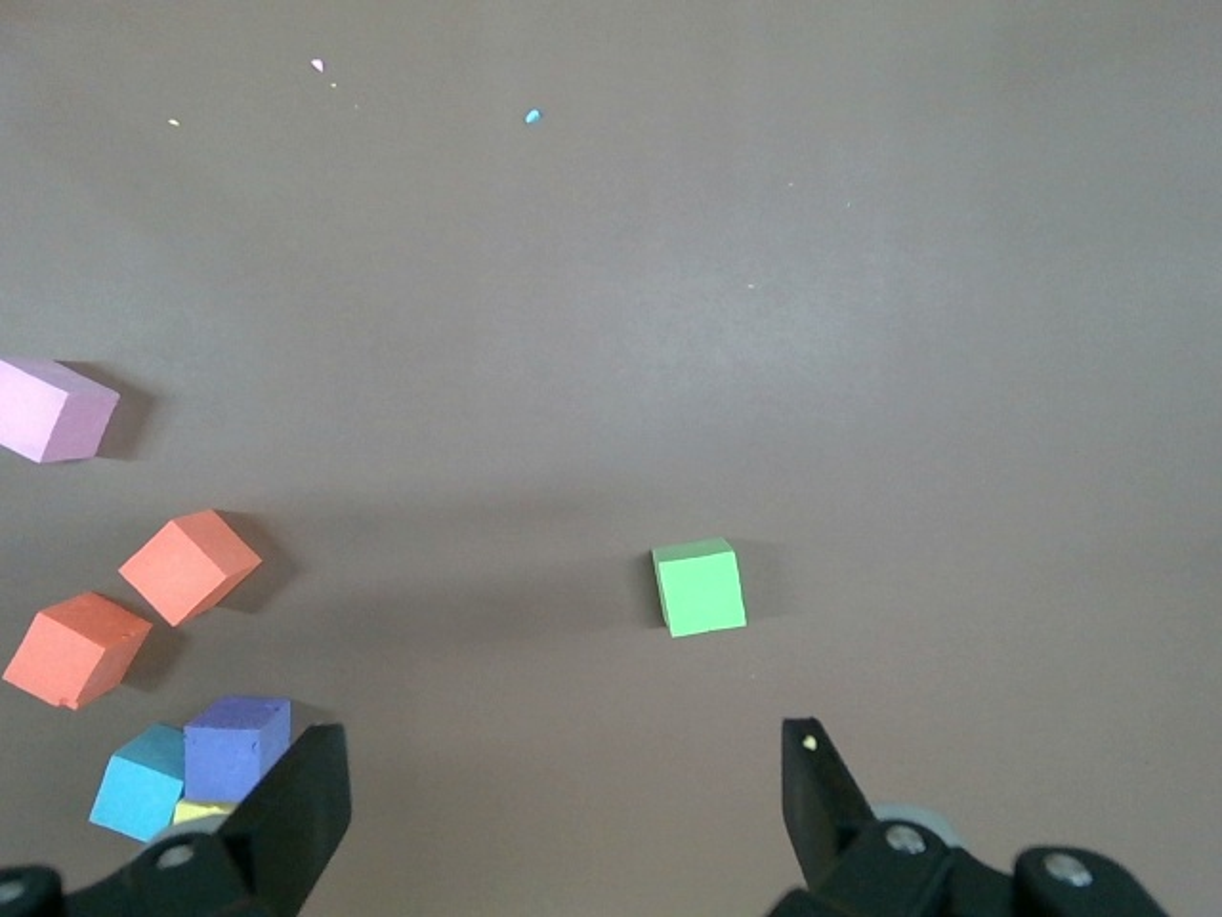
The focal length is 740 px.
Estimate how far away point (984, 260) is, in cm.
60.0
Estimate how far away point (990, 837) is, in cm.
64.3
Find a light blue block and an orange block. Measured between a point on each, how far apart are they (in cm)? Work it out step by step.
Light blue block: pixel (142, 782), depth ~ 57.9 cm
Orange block: pixel (83, 640), depth ~ 57.0 cm
Difference across the image ~ 12.1 cm
Depth difference = 57.9 - 57.0 = 0.9 cm
Straight-line distance = sqrt(difference across the image**2 + depth difference**2) = sqrt(12.1**2 + 0.9**2) = 12.1 cm
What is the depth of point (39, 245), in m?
0.60
